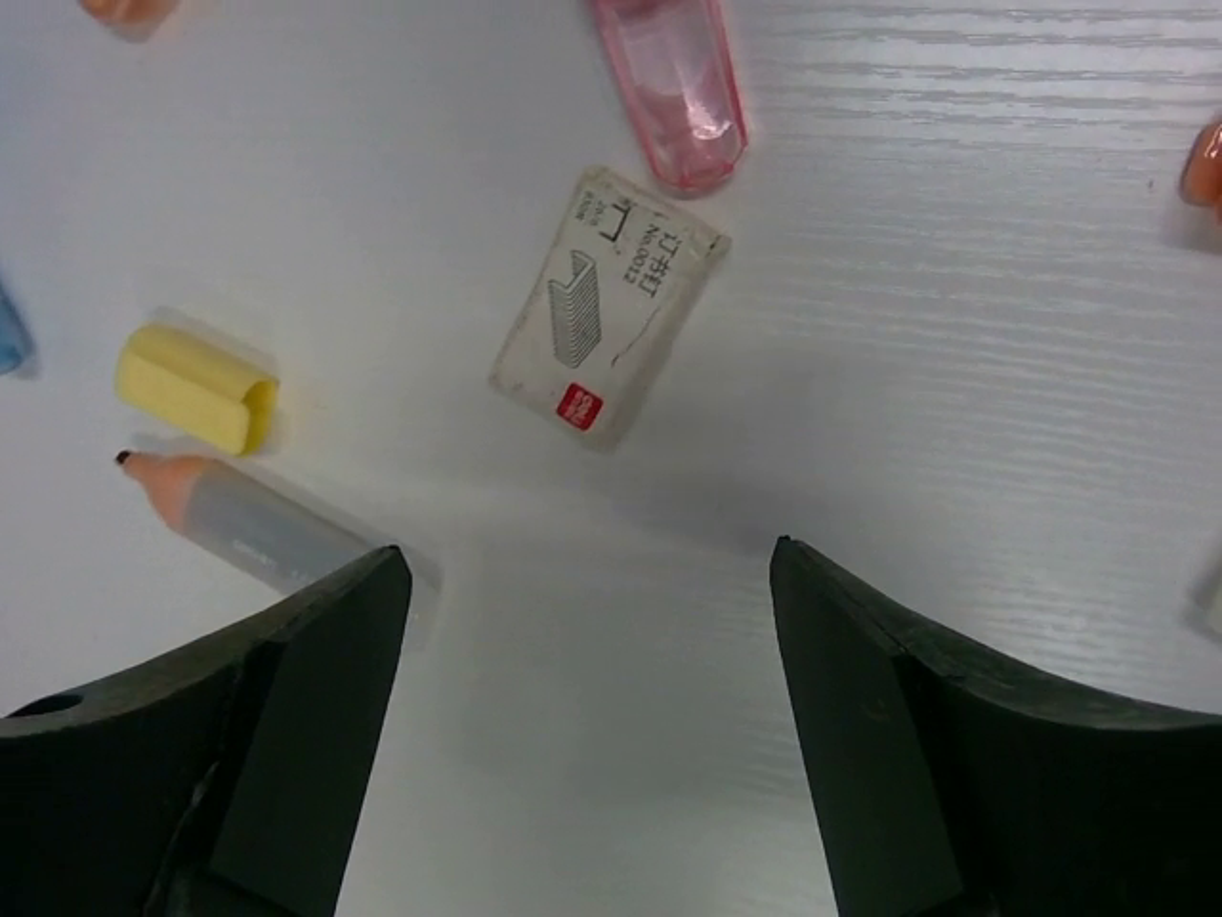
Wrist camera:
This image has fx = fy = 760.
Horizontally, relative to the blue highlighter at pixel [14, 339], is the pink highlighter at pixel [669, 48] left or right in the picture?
right

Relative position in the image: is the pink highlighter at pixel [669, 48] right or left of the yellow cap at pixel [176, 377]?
right

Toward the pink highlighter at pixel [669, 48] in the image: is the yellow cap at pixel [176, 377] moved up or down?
up

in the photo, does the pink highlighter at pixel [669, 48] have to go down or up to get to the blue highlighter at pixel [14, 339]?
down

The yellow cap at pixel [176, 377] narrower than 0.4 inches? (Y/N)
N

